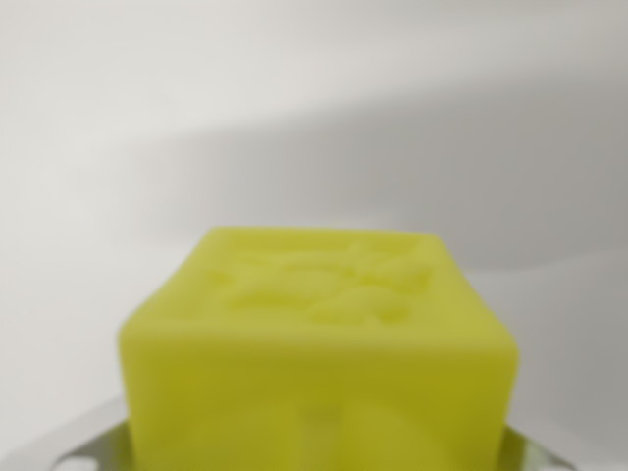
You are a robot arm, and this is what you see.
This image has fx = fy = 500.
The surface at (1, 66) closer than 30 cm to the lens?
Answer: yes
What's the depth to the surface at (64, 139) (centimeters)?
Answer: Roughly 18.8 cm from the viewpoint.
how far is the surface at (64, 139) from the surface at (527, 30) in real life
In centimeters, please.
Answer: Roughly 17.2 cm in a straight line.
